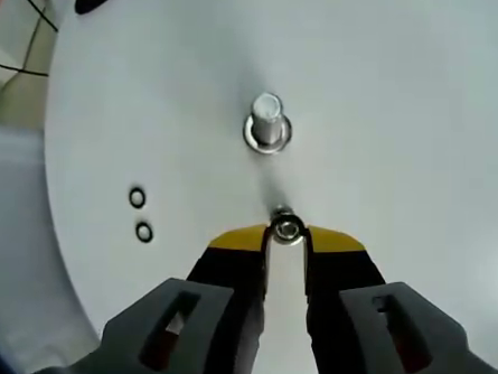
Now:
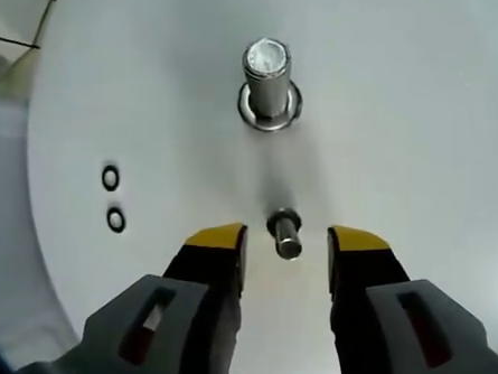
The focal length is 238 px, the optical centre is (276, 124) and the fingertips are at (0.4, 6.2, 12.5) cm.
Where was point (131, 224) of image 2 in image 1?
[159, 235]
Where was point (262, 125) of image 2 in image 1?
[262, 149]
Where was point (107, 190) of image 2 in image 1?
[135, 208]
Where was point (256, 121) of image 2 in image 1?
[258, 146]
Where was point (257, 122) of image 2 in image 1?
[259, 147]
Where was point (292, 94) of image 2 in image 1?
[284, 125]
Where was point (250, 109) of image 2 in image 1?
[252, 136]
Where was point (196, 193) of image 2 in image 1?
[213, 206]
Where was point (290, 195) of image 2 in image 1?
[288, 204]
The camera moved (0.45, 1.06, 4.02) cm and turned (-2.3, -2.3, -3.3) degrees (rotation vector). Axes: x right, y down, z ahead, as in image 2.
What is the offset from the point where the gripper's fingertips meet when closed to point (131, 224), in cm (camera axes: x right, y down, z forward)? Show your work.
Same point in image 1: (159, 235)
Lens distortion: too large to triangulate
Estimated depth ≈ 13.1 cm
Right of the camera ≈ -9.9 cm
Down from the camera ≈ 6.8 cm
From the fingertips = (right, down, depth) - fingertips = (-9.9, 6.8, 13.1) - (0.4, 6.2, 12.5) = (-10.3, 0.6, 0.6) cm
Is that point where the fingertips would close? no
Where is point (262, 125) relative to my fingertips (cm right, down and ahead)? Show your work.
Same point in image 1: (262, 149)
Lens distortion: small
Corrected for the turn = (262, 149) rotated by (2.3, 2.3, 3.3) degrees = (270, 139)
Disparity in y = 139 - 125 = 14 px
Pixels from centre = 139 - 124 = 15 px
Depth = (focal length × move down - pixels from centre × move ahead) / disparity = (238 × 1.06 - 15 × 4.02) / 14 = (252.28 - 60.3) / 14 = 191.98 / 14 = 13.7 cm
Right of the camera = (x - centre x) × depth / focal length = (262 - 276) × 13.7 / 238 = -0.8 cm
Down from the camera = (y - centre y) × depth / focal length = (125 - 124) × 13.7 / 238 = 0.1 cm
From the fingertips = (right, down, depth) - fingertips = (-0.8, 0.1, 13.7) - (0.4, 6.2, 12.5) = (-1.2, -6.1, 1.2) cm
Is that point where the fingertips would close? no
